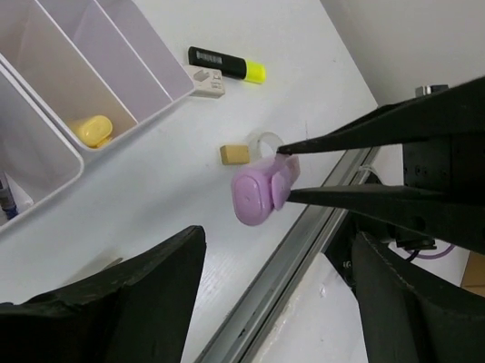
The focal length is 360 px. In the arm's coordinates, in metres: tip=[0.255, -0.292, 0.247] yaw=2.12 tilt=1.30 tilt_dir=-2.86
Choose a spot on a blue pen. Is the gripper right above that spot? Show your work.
Blue pen: at (6, 201)
Where the gripper would land: (102, 271)
Gap right in the image: about -0.080 m
Gap up in the image: about 0.040 m
Image right, in the arm's axes = (cos(yaw), sin(yaw)) = (cos(2.12), sin(2.12)) = (-0.522, 0.853)
Image up, in the arm's axes = (-sin(yaw), cos(yaw)) = (-0.853, -0.522)
Move = gap right * image right + gap up * image up = -0.080 * (-0.522, 0.853) + 0.040 * (-0.853, -0.522) = (0.008, -0.089) m
Target = tip + move = (0.255, -0.292) + (0.008, -0.089) = (0.263, -0.381) m
Length of the move = sqrt(0.008^2 + (-0.089)^2) = 0.089 m
Lined up (within 0.02 m)? 0.089 >= 0.02, so no
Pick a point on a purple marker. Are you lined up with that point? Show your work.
Purple marker: at (263, 182)
Where the gripper would land: (102, 271)
Gap right in the image: about -0.016 m (measured parallel to the ground, though from here the point appears right of the landing spot)
Gap up in the image: about 0.017 m
Image right, in the arm's axes = (cos(yaw), sin(yaw)) = (cos(2.12), sin(2.12)) = (-0.522, 0.853)
Image up, in the arm's axes = (-sin(yaw), cos(yaw)) = (-0.853, -0.522)
Move = gap right * image right + gap up * image up = -0.016 * (-0.522, 0.853) + 0.017 * (-0.853, -0.522) = (-0.006, -0.023) m
Target = tip + move = (0.255, -0.292) + (-0.006, -0.023) = (0.249, -0.315) m
Length of the move = sqrt((-0.006)^2 + (-0.023)^2) = 0.024 m
Lined up (within 0.02 m)? 0.024 >= 0.02, so no
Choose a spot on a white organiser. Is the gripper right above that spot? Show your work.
White organiser: at (71, 67)
Where the gripper would land: (102, 271)
Gap right in the image: about -0.070 m
Gap up in the image: about 0.114 m
Image right, in the arm's axes = (cos(yaw), sin(yaw)) = (cos(2.12), sin(2.12)) = (-0.522, 0.853)
Image up, in the arm's axes = (-sin(yaw), cos(yaw)) = (-0.853, -0.522)
Move = gap right * image right + gap up * image up = -0.070 * (-0.522, 0.853) + 0.114 * (-0.853, -0.522) = (-0.061, -0.119) m
Target = tip + move = (0.255, -0.292) + (-0.061, -0.119) = (0.194, -0.411) m
Length of the move = sqrt((-0.061)^2 + (-0.119)^2) = 0.134 m
Lined up (within 0.02 m)? 0.134 >= 0.02, so no
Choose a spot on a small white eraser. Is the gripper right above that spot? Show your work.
Small white eraser: at (209, 85)
Where the gripper would land: (102, 271)
Gap right in the image: about 0.075 m
Gap up in the image: about 0.214 m
Image right, in the arm's axes = (cos(yaw), sin(yaw)) = (cos(2.12), sin(2.12)) = (-0.522, 0.853)
Image up, in the arm's axes = (-sin(yaw), cos(yaw)) = (-0.853, -0.522)
Move = gap right * image right + gap up * image up = 0.075 * (-0.522, 0.853) + 0.214 * (-0.853, -0.522) = (-0.222, -0.048) m
Target = tip + move = (0.255, -0.292) + (-0.222, -0.048) = (0.033, -0.340) m
Length of the move = sqrt((-0.222)^2 + (-0.048)^2) = 0.227 m
Lined up (within 0.02 m)? 0.227 >= 0.02, so no
